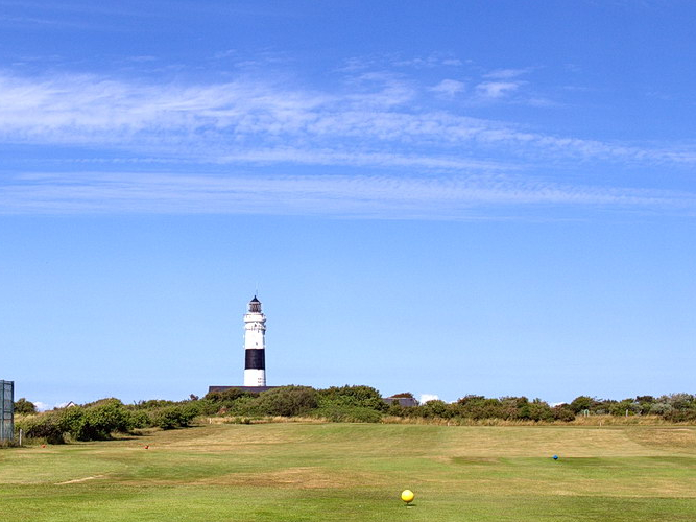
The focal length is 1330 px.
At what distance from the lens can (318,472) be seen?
38.3m

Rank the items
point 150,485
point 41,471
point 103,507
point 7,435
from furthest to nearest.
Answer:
point 7,435
point 41,471
point 150,485
point 103,507

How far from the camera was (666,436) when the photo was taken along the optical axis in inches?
3084

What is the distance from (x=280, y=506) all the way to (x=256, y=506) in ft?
1.60

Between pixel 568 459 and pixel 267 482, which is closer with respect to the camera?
pixel 267 482

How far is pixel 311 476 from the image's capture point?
36073mm

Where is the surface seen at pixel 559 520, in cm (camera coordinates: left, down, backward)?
(-339, 417, -2173)

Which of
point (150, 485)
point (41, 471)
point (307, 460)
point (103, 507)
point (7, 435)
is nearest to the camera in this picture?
point (103, 507)

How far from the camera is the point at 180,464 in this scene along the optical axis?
4463cm

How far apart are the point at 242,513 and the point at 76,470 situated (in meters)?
18.5

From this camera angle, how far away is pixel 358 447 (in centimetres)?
6780

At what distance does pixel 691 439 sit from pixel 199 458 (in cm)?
3505

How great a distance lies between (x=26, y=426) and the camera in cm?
6486

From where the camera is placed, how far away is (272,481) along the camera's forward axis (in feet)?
112

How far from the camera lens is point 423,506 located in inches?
945

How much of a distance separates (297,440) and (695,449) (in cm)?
2357

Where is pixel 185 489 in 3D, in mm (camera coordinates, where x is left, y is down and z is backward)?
(3640, 5074, -29515)

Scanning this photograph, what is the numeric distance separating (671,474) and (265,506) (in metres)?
19.4

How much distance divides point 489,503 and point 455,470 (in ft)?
51.3

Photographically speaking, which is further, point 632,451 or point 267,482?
point 632,451

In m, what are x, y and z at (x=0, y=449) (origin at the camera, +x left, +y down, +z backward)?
(14.81, 8.02, -55.94)

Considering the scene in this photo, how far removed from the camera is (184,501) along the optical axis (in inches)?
949

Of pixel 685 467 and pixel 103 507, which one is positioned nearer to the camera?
pixel 103 507
